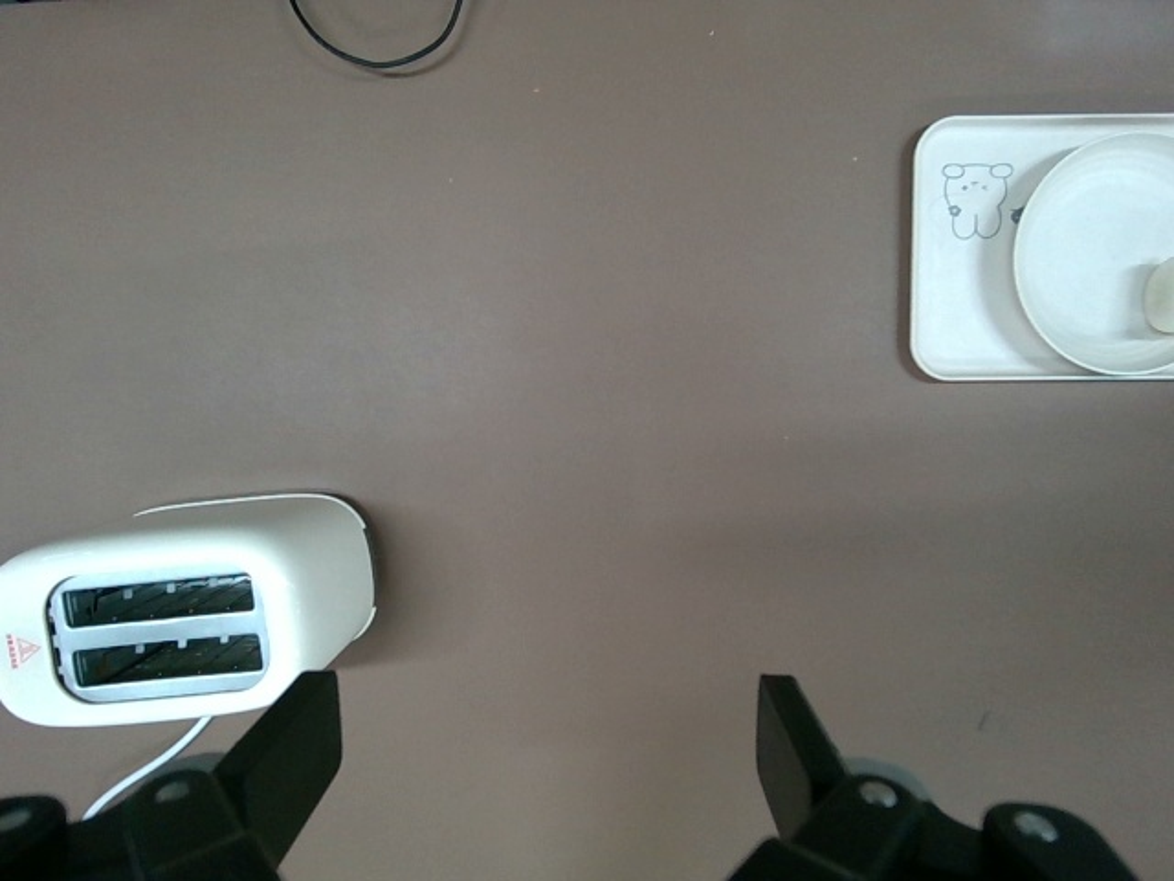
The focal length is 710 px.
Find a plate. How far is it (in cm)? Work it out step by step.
Position in the image: (1085, 259)
Edges: (1093, 142), (1093, 371)
Apparent size = 371 − 142 = 229 px
Actual size ≈ 19.4 cm
Depth = focal length × actual size ÷ apparent size = 710 × 19.4 ÷ 229 = 60.1 cm
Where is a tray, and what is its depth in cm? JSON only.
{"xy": [954, 294], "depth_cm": 60.9}
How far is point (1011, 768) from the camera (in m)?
0.640
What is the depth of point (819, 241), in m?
0.611
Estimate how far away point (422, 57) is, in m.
0.601
